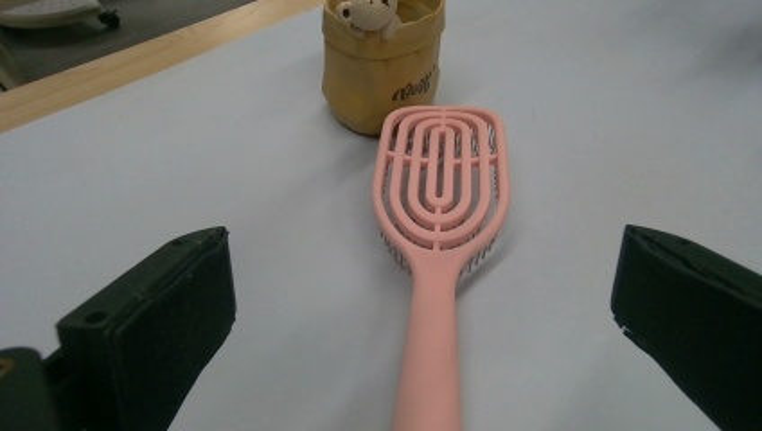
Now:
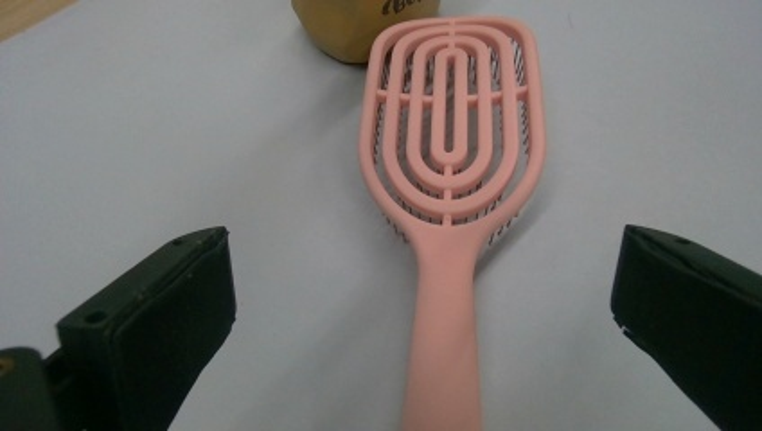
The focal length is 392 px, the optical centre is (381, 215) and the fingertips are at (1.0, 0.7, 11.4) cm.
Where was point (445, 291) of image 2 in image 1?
[433, 298]
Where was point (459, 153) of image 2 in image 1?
[446, 199]
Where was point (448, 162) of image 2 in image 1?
[438, 205]
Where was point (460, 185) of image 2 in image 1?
[447, 221]
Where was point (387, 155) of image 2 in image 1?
[392, 196]
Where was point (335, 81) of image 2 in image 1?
[351, 146]
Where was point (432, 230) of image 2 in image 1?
[424, 253]
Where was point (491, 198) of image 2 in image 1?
[470, 231]
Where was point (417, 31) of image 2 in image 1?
[418, 113]
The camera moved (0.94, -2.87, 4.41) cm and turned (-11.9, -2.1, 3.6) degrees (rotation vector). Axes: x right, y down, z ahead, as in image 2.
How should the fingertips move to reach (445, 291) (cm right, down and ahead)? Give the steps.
In image 1: (433, 298)
Lens distortion: small
Without the rotation = (433, 298) rotated by (11.9, 2.1, -3.6) degrees = (449, 212)
Disparity in y = 212 - 291 = -79 px
Pixels from centre = 212 - 215 = -3 px
Depth = (focal length * move down - pixels from centre * move ahead) / disparity = (392 * (-2.87) - (-3) * 4.41) / (-79) = (-1125.04 - (-13.23)) / (-79) = -1111.81 / (-79) = 14.1 cm
Right of the camera = (x - centre x) * depth / focal length = (445 - 381) * 14.1 / 392 = 2.3 cm
Down from the camera = (y - centre y) * depth / focal length = (291 - 215) * 14.1 / 392 = 2.7 cm
From the fingertips = (right, down, depth) - fingertips = (2.3, 2.7, 14.1) - (1.0, 0.7, 11.4) = (1.3, 2.0, 2.7) cm
Would the fingertips close on that exact spot? no
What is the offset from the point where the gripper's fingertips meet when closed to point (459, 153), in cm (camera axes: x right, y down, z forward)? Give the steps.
In image 1: (446, 199)
Lens distortion: small
Without the rotation = (446, 199) rotated by (11.9, 2.1, -3.6) degrees = (459, 110)
Disparity in y = 110 - 153 = -43 px
Pixels from centre = 110 - 215 = -105 px
Depth = (focal length * move down - pixels from centre * move ahead) / disparity = (392 * (-2.87) - (-105) * 4.41) / (-43) = (-1125.04 - (-463.05)) / (-43) = -661.99 / (-43) = 15.4 cm
Right of the camera = (x - centre x) * depth / focal length = (459 - 381) * 15.4 / 392 = 3.1 cm
Down from the camera = (y - centre y) * depth / focal length = (153 - 215) * 15.4 / 392 = -2.4 cm
From the fingertips = (right, down, depth) - fingertips = (3.1, -2.4, 15.4) - (1.0, 0.7, 11.4) = (2.1, -3.1, 4.0) cm
Would the fingertips close on that exact spot? no
